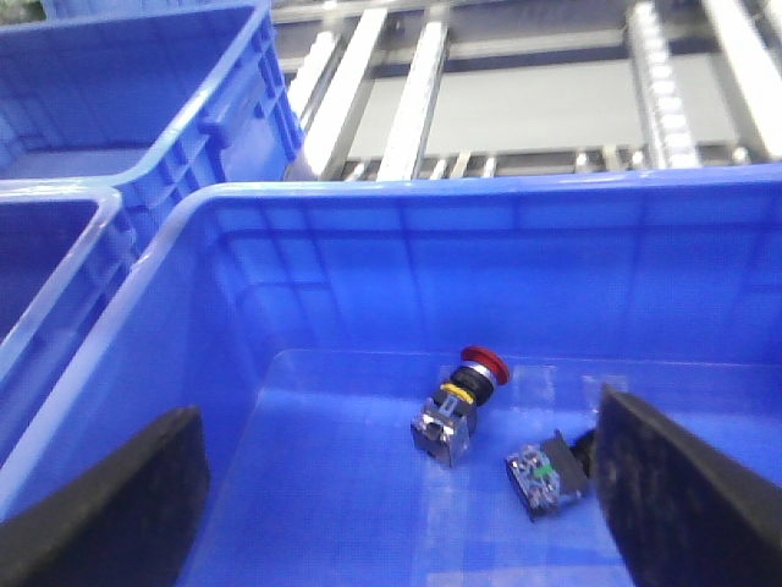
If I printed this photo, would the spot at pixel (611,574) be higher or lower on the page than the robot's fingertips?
The spot at pixel (611,574) is lower in the photo.

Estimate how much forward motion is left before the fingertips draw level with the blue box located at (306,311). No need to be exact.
About 322mm.

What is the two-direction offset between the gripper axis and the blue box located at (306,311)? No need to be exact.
It's 67mm left and 112mm down in the gripper's frame.

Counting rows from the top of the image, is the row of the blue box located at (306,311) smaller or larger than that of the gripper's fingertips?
The row number is smaller for the blue box located at (306,311).

